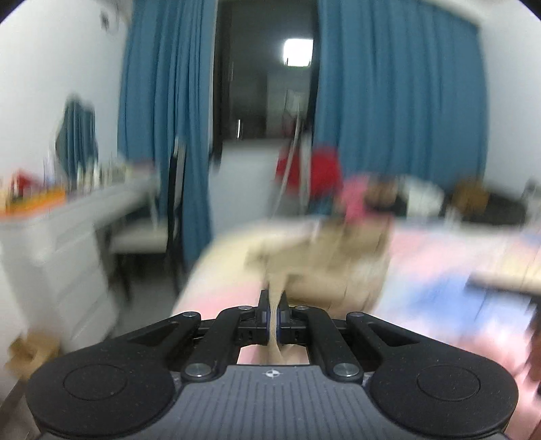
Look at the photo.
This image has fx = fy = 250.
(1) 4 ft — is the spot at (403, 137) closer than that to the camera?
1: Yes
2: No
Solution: 2
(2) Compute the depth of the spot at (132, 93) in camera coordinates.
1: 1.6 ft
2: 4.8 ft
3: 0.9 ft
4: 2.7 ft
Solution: 2
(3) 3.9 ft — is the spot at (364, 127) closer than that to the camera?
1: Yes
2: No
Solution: 2
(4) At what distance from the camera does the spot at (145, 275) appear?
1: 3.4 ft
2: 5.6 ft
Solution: 2
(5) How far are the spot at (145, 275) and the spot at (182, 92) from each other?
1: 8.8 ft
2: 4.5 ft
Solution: 2
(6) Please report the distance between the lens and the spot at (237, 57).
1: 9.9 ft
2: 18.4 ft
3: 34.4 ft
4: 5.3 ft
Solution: 4
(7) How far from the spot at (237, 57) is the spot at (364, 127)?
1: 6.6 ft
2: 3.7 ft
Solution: 2
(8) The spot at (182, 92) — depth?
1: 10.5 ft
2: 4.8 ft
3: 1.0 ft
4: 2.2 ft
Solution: 2
